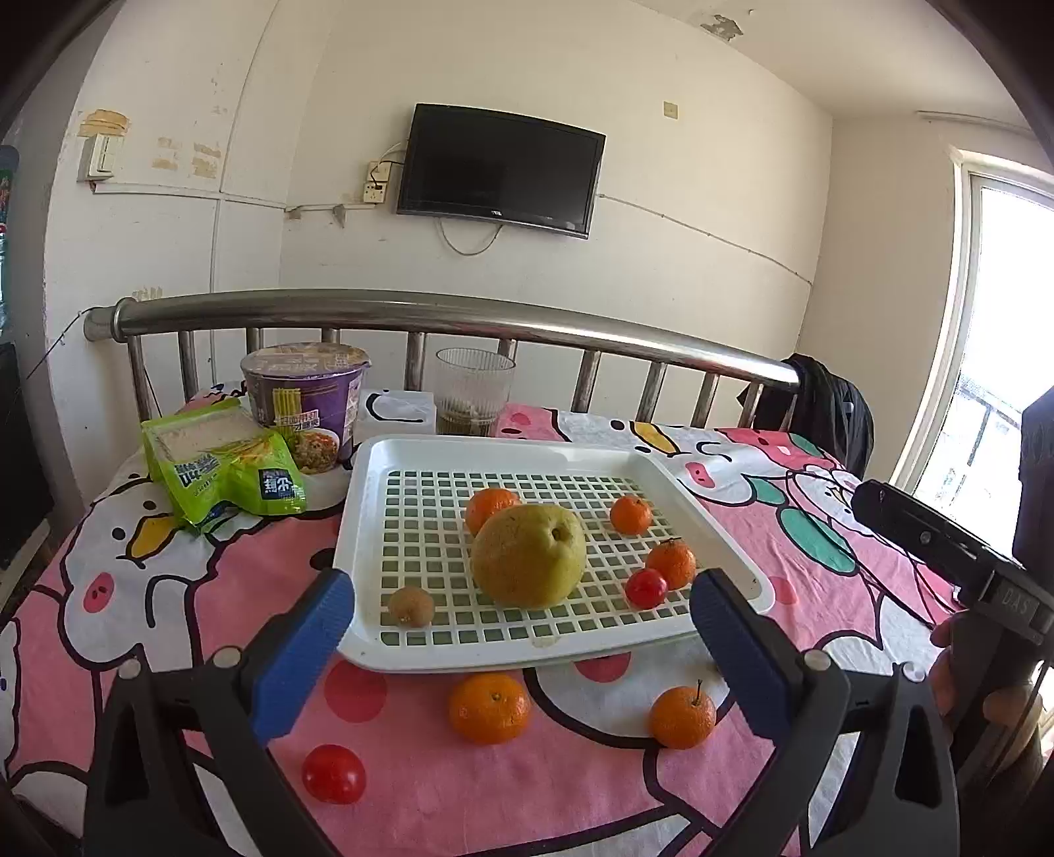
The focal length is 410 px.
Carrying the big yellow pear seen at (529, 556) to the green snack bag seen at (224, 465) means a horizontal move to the left in the frame.
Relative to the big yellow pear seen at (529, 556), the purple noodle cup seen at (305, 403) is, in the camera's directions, 19 centimetres left, 10 centimetres up and 10 centimetres forward.
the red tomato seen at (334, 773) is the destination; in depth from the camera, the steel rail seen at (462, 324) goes closer
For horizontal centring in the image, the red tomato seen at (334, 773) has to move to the right.
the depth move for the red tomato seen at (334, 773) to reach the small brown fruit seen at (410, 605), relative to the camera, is farther
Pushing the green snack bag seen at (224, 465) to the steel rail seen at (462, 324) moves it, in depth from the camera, farther
